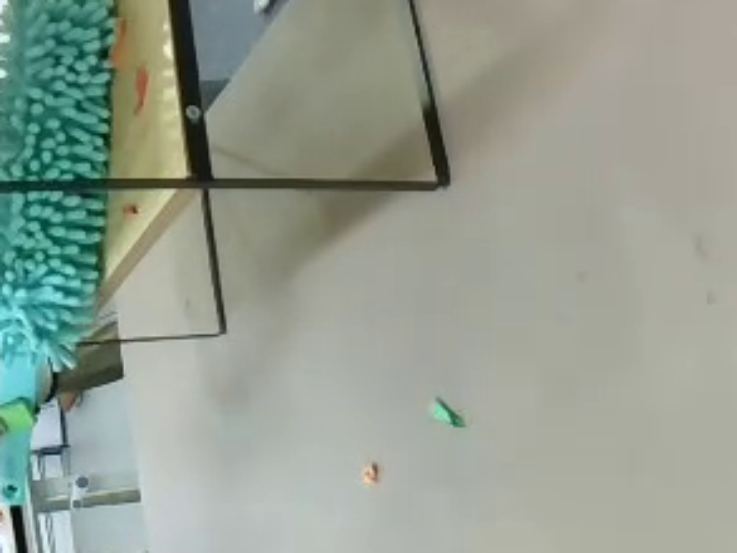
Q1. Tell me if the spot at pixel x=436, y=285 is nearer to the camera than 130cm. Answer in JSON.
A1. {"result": true}

